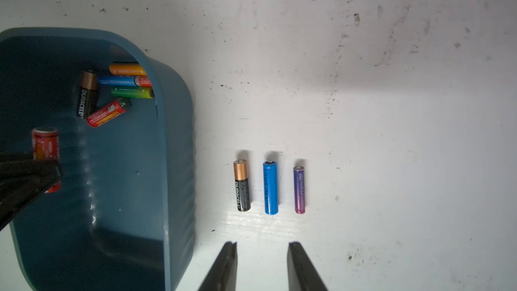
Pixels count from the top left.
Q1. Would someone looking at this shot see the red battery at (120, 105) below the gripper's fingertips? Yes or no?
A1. No.

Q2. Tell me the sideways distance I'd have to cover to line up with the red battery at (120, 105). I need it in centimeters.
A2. Left 13.9 centimeters.

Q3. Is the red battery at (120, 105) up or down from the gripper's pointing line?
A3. Up.

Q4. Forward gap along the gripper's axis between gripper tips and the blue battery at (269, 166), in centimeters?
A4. 9.1 centimeters.

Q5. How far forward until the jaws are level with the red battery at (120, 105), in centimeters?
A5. 12.6 centimeters.

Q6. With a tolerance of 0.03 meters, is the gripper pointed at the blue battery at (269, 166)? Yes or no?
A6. Yes.

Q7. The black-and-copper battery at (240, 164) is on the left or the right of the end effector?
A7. Left.

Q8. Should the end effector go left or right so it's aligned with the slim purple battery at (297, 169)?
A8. Right.

